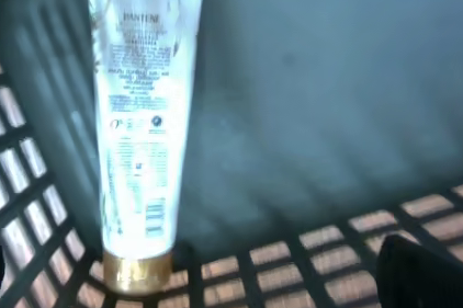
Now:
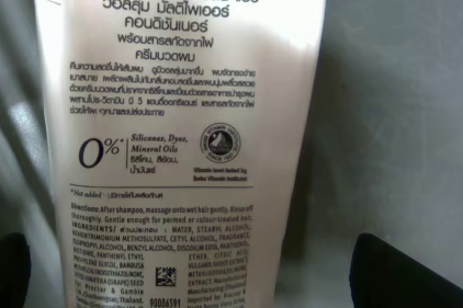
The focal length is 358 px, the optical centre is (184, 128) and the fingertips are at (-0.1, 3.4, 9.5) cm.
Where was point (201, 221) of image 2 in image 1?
[148, 148]
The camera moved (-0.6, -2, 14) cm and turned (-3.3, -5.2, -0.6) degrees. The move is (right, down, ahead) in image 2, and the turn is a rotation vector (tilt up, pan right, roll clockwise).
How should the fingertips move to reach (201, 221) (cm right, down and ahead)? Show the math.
Same point in image 1: (148, 148)
Lens distortion: small
Corrected for the turn = (148, 148) rotated by (3.3, 5.2, 0.6) degrees = (181, 127)
Shift in y = 127 - 221 = -94 px
Pixels from centre = 127 - 128 = -1 px
Depth = (focal length · move down - pixels from centre · move ahead) / shift = (358 · (-2) - (-1) · 14) / (-94) = (-716 - (-14)) / (-94) = -702 / (-94) = 7.5 cm
Right of the camera = (x - centre x) · depth / focal length = (201 - 184) · 7.5 / 358 = 0.4 cm
Down from the camera = (y - centre y) · depth / focal length = (221 - 128) · 7.5 / 358 = 1.9 cm
From the fingertips = (right, down, depth) - fingertips = (0.4, 1.9, 7.5) - (-0.1, 3.4, 9.5) = (0.5, -1.5, -2.0) cm
Would the fingertips close on that exact spot? no
